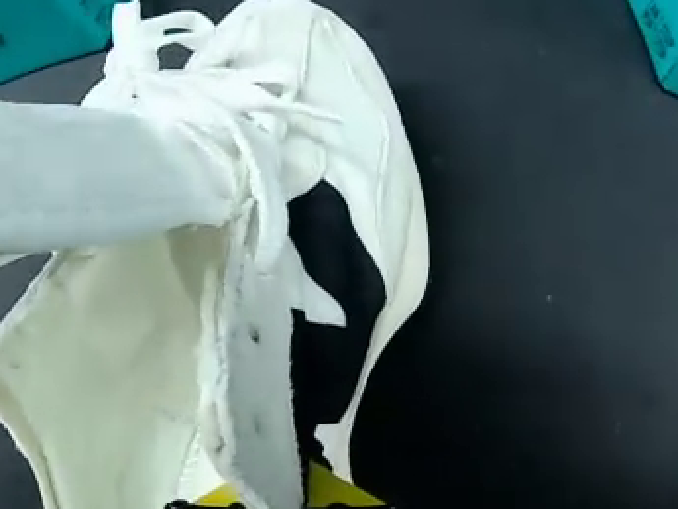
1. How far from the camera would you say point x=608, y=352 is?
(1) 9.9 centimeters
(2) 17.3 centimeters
2
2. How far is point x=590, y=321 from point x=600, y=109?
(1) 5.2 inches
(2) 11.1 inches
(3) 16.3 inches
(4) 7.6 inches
1
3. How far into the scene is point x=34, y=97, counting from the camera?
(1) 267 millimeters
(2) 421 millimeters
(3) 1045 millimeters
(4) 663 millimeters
1
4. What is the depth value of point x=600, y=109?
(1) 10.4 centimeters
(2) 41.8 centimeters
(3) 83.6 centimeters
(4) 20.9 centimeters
4
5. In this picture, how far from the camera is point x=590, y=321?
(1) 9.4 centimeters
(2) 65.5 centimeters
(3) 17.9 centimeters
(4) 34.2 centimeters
3
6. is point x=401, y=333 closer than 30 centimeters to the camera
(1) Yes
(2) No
1
